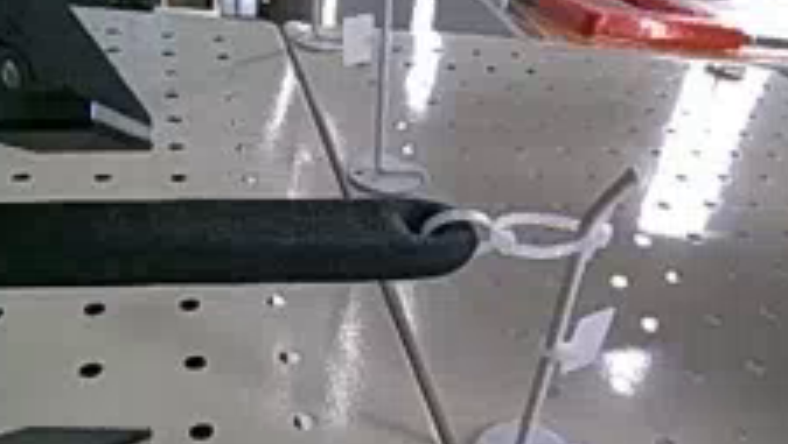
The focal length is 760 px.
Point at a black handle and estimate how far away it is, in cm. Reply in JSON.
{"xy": [173, 242], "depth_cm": 13.1}
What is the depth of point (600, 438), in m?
0.241
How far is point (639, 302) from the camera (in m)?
0.309
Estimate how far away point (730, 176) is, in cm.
43.4
